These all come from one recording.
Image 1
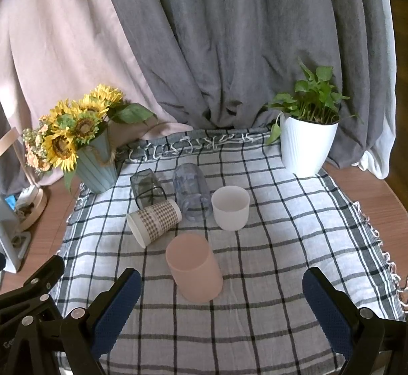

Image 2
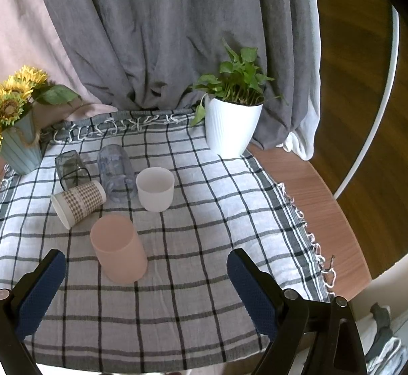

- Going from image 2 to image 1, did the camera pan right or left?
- left
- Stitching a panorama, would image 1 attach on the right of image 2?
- no
